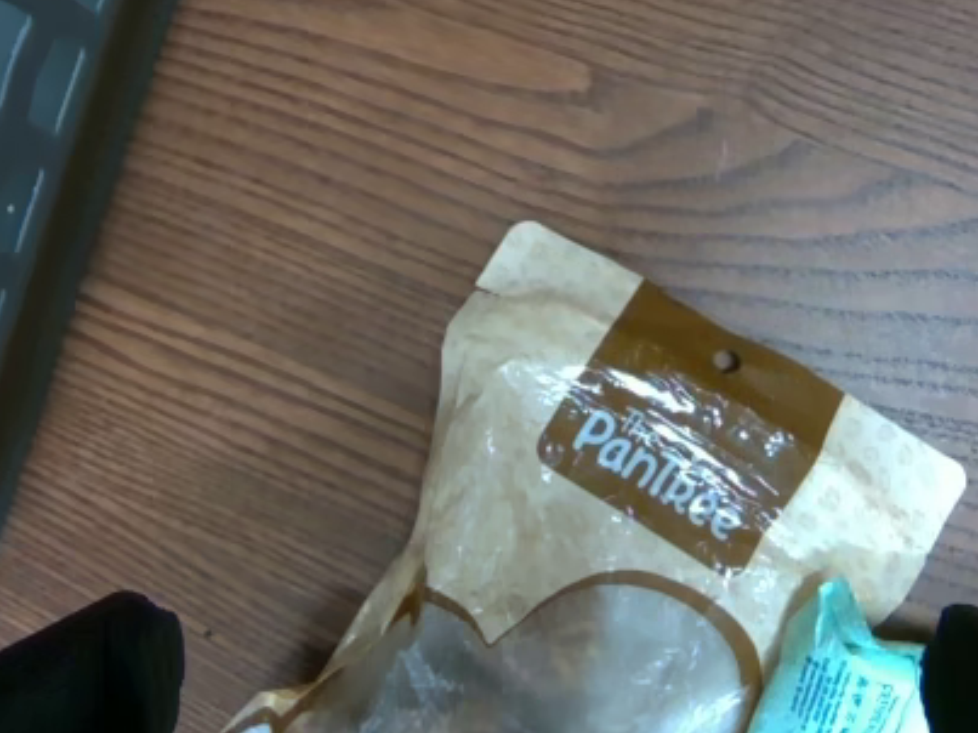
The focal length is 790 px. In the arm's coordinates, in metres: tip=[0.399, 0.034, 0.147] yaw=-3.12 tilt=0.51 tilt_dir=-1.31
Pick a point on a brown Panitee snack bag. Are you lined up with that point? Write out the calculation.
Brown Panitee snack bag: at (663, 481)
Where the gripper would land: (599, 499)
Error right in the picture ≈ 0.018 m
Error up in the picture ≈ 0.005 m
Picture right, in the arm's axes = (cos(yaw), sin(yaw)) = (cos(-3.12), sin(-3.12)) = (-1.000, -0.022)
Picture up, in the arm's axes = (-sin(yaw), cos(yaw)) = (0.022, -1.000)
Move = error right × picture right + error up × picture up = 0.018 × (-1.000, -0.022) + 0.005 × (0.022, -1.000) = (-0.018, -0.005) m
New position = tip + move = (0.399, 0.034) + (-0.018, -0.005) = (0.381, 0.029) m
Distance to move = √((-0.018)² + (-0.005)²) = 0.019 m
Lined up (within 0.02 m)? 0.019 < 0.02, so yes
